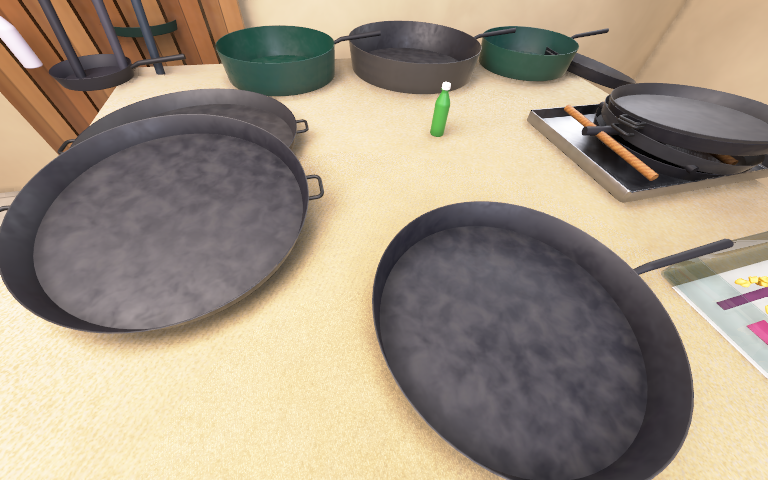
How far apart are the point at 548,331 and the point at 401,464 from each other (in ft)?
1.239

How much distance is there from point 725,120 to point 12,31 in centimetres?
276.8

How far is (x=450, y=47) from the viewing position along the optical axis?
63.47 inches

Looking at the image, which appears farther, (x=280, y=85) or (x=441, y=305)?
(x=280, y=85)

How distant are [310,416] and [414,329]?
0.239 m

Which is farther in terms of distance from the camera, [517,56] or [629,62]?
[629,62]

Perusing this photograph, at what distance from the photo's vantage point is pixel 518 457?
45.6 centimetres

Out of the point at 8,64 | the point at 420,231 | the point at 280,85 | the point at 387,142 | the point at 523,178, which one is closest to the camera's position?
the point at 420,231

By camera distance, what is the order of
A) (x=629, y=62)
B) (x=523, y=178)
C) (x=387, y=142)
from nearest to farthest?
(x=523, y=178)
(x=387, y=142)
(x=629, y=62)

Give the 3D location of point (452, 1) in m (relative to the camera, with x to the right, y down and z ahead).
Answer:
(0.404, -1.408, 1.710)

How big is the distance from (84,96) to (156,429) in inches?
74.49

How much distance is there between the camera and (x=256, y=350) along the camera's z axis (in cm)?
54.8

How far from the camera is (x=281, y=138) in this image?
1010 millimetres

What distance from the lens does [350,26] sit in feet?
5.461

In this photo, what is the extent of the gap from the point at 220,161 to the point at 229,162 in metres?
0.024

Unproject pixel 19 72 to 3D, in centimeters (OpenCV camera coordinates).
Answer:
(-171.9, -79.0, 136.6)

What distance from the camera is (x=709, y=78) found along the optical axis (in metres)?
2.066

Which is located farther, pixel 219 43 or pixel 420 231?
pixel 219 43

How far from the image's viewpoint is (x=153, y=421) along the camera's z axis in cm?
46.8

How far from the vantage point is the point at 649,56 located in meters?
2.383

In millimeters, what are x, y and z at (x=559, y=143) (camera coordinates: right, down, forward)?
(641, -353, 1058)

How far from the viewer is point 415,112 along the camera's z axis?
3.920 feet

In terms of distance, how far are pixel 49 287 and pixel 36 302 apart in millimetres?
54
